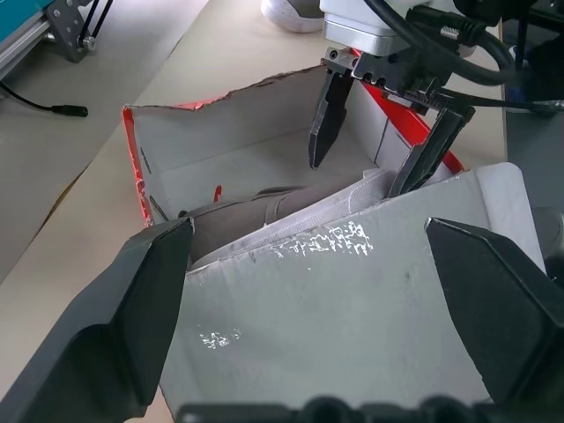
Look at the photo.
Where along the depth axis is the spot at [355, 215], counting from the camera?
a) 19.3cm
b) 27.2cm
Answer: a
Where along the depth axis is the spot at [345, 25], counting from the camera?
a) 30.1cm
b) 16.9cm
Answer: b
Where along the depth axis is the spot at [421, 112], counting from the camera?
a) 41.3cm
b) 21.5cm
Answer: b
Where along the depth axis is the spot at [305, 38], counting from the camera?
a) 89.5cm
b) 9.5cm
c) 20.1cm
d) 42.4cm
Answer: d
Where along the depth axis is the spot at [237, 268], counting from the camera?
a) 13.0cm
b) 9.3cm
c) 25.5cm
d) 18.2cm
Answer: d
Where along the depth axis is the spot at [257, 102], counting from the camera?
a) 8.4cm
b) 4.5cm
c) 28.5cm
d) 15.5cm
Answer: c
